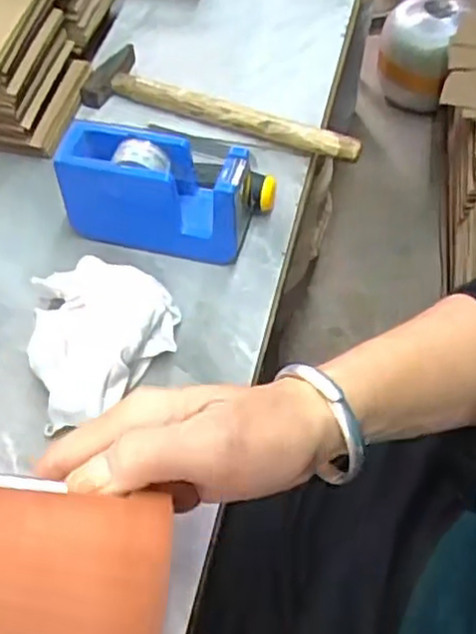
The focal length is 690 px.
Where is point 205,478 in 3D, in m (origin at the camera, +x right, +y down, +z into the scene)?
(-0.013, 0.065, 0.277)

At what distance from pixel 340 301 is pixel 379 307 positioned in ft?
0.290

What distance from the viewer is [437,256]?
4.675ft

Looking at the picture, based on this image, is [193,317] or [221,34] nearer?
[193,317]

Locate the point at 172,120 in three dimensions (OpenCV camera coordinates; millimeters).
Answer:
(-56, -169, 594)

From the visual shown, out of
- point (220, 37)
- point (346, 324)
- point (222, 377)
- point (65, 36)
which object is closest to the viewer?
point (222, 377)

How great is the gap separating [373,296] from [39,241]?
1026 millimetres

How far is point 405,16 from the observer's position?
1.443 meters

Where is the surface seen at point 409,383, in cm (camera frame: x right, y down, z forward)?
(8.2, 3.2, 32.6)

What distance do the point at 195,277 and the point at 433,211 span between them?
1.063 m

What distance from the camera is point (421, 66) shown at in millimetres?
1482

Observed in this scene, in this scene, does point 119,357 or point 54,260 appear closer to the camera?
point 119,357

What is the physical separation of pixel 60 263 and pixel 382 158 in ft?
3.388

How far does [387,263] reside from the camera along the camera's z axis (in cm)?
142.8

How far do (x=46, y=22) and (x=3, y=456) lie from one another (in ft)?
1.190

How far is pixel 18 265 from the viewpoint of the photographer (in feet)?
1.663

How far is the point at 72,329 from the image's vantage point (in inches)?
16.93

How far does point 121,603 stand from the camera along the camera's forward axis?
240 millimetres

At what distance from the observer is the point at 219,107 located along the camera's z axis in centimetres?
57.0

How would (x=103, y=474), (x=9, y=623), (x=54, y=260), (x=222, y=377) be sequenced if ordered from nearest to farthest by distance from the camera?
(x=9, y=623)
(x=103, y=474)
(x=222, y=377)
(x=54, y=260)

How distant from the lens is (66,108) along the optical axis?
1.926ft

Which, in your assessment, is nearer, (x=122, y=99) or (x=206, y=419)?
(x=206, y=419)

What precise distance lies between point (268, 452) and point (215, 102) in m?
0.373
